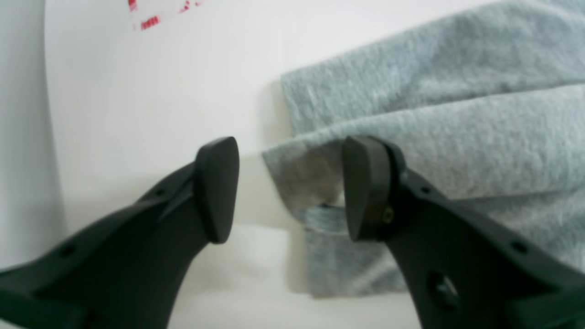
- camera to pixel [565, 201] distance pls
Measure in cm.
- About 14.0 cm from the camera.
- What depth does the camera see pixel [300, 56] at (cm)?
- 19.3 cm.
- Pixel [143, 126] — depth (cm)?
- That's 24.9 cm.
